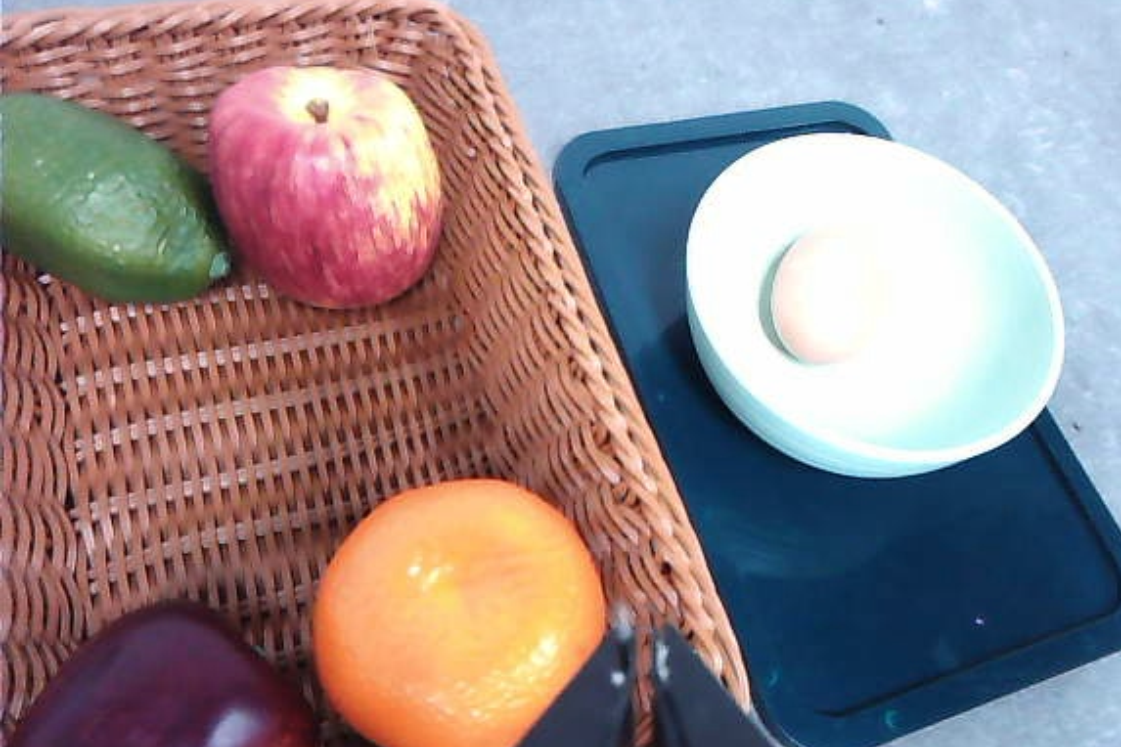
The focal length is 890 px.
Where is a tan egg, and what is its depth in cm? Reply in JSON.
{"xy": [826, 296], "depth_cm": 35.9}
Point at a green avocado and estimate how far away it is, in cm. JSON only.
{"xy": [104, 206], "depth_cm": 26.8}
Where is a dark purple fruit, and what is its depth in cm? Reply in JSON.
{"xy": [155, 744], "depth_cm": 19.8}
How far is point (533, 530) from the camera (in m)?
0.24
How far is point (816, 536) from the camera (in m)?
0.33
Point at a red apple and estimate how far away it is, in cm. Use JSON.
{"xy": [327, 186], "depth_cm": 26.6}
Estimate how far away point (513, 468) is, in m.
0.30
